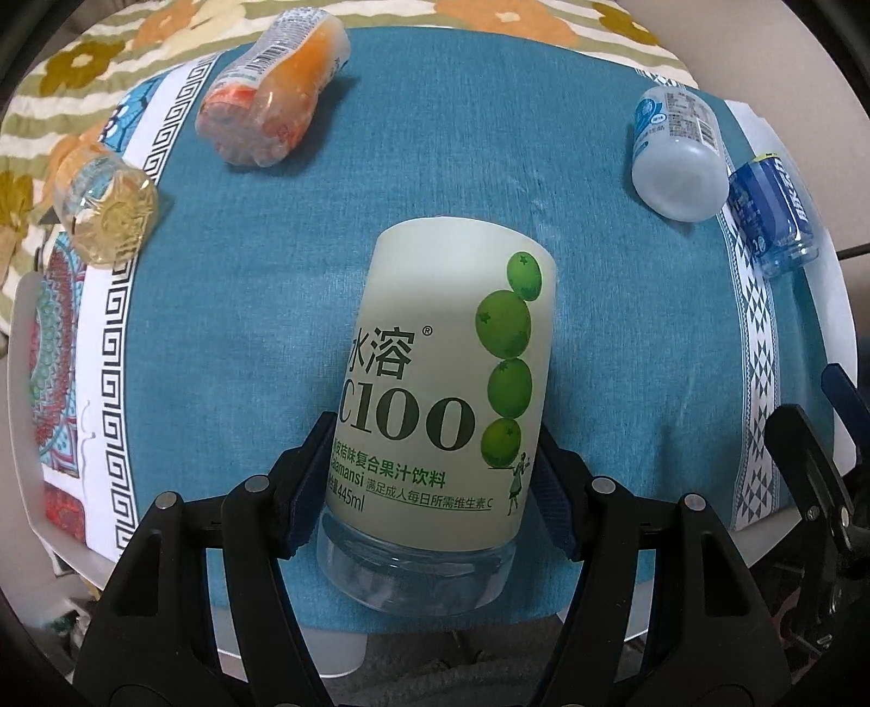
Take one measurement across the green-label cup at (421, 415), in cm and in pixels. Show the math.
Real size ≈ 5.3 cm
Edges: (340, 401), (537, 435)
Apparent size = √((537 - 340)² + (435 - 401)²) = 200 px
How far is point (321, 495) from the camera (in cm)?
8.3
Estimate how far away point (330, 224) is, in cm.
14.8
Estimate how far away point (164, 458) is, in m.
0.12
